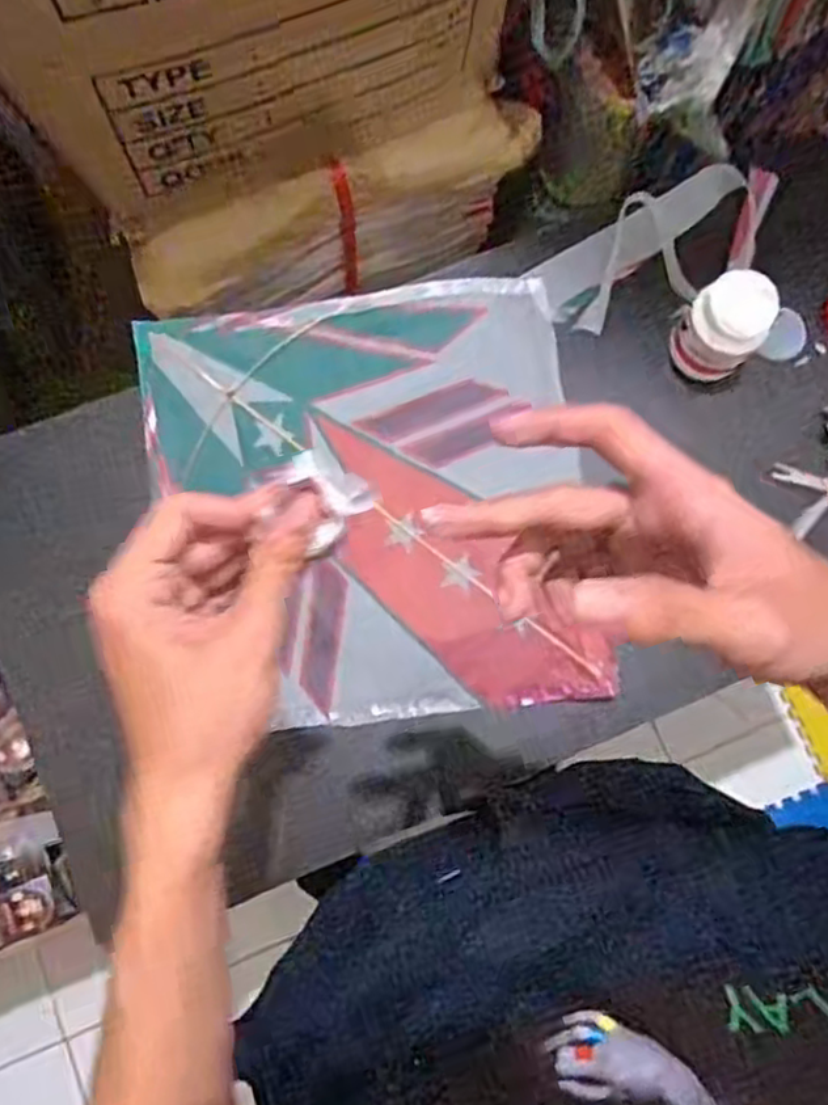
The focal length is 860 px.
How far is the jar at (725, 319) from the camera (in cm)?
65.4
